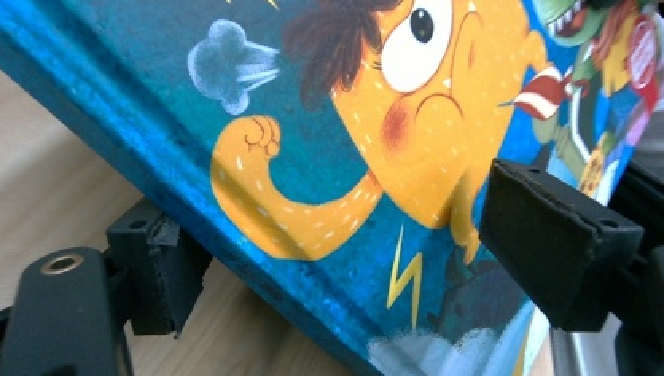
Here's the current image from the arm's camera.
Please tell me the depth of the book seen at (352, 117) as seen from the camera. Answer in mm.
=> 80 mm, roughly.
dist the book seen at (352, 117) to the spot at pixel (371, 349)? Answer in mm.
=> Somewhere around 61 mm.
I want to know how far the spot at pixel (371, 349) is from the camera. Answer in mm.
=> The spot at pixel (371, 349) sits about 93 mm away.
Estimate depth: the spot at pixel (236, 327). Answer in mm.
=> I'd say 118 mm.
